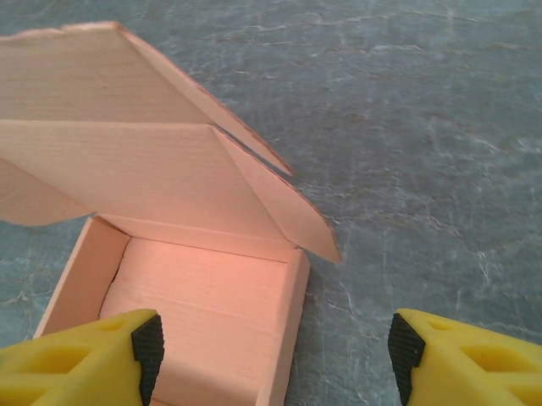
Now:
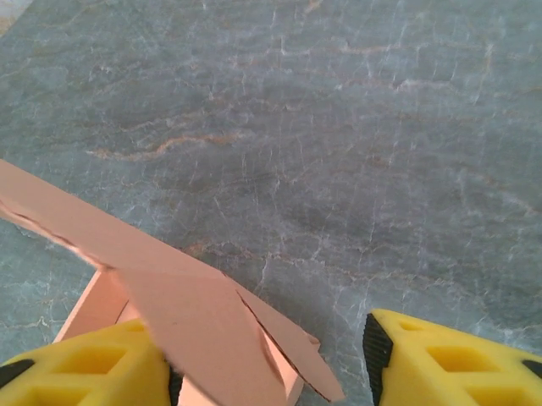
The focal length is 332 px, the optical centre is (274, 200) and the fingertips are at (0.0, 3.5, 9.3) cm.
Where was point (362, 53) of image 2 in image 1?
[335, 24]
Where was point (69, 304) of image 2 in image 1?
[51, 276]
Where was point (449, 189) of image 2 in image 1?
[421, 135]
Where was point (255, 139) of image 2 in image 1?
[237, 107]
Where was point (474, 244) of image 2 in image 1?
[447, 181]
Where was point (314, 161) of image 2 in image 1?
[294, 121]
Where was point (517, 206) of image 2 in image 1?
[482, 145]
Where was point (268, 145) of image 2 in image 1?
[249, 110]
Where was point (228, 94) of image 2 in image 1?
[208, 68]
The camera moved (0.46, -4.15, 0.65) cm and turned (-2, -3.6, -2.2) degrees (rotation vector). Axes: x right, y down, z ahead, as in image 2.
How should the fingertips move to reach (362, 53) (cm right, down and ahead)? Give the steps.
Same point in image 1: (335, 24)
Lens distortion: small
Without the rotation = (335, 24) rotated by (2, 3.6, 2.2) degrees = (365, 9)
Shift in y = 9 - 53 = -44 px
Pixels from centre = 9 - 200 = -191 px
Depth = (focal length * move down - pixels from centre * move ahead) / shift = (332 * (-4.15) - (-191) * 0.65) / (-44) = (-1377.8 - (-124.15)) / (-44) = -1253.65 / (-44) = 28.5 cm
Right of the camera = (x - centre x) * depth / focal length = (362 - 274) * 28.5 / 332 = 7.6 cm
Down from the camera = (y - centre y) * depth / focal length = (53 - 200) * 28.5 / 332 = -12.6 cm
Offset = (right, down, depth) - fingertips = (7.6, -12.6, 28.5) - (0.0, 3.5, 9.3) = (7.6, -16.1, 19.2) cm
Is that point where the fingertips would close? no
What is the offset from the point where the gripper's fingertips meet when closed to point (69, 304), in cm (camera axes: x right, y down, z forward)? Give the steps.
Same point in image 1: (51, 276)
Lens distortion: small
Without the rotation = (51, 276) rotated by (2, 3.6, 2.2) degrees = (79, 253)
Shift in y = 253 - 304 = -51 px
Pixels from centre = 253 - 200 = 53 px
Depth = (focal length * move down - pixels from centre * move ahead) / shift = (332 * (-4.15) - 53 * 0.65) / (-51) = (-1377.8 - 34.45) / (-51) = -1412.25 / (-51) = 27.7 cm
Right of the camera ≈ -17.4 cm
Down from the camera ≈ 8.8 cm
Offset = (right, down, depth) - fingertips = (-17.4, 8.8, 27.7) - (0.0, 3.5, 9.3) = (-17.4, 5.3, 18.4) cm
Is that point where the fingertips would close? no
